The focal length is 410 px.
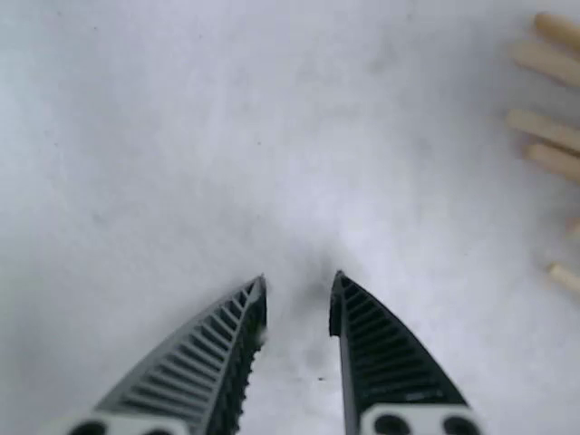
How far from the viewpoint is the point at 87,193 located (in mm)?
149

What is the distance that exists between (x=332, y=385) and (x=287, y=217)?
60 millimetres

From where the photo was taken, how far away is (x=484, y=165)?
0.13 metres

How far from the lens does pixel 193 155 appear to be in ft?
0.46

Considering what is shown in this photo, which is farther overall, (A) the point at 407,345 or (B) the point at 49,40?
(B) the point at 49,40

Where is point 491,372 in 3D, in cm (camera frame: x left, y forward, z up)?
(-6.6, 13.3, -5.0)

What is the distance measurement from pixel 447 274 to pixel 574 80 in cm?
6.7

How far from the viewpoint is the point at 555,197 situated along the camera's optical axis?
0.12 m

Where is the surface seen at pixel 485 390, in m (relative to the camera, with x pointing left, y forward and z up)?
(-0.064, 0.134, -0.056)

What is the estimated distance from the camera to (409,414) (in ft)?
0.26

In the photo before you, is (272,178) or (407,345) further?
(272,178)

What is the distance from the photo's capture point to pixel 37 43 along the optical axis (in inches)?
5.75

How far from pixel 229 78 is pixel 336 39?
0.04 metres

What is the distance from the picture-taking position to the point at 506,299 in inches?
5.13

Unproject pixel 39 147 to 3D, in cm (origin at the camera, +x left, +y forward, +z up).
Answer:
(9.1, 15.0, 2.6)

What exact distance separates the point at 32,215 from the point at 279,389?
11.2 centimetres

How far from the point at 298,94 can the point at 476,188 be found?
6.4 cm

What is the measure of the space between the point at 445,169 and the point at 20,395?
0.599 ft

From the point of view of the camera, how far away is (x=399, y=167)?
0.13m

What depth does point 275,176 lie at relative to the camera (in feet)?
0.45
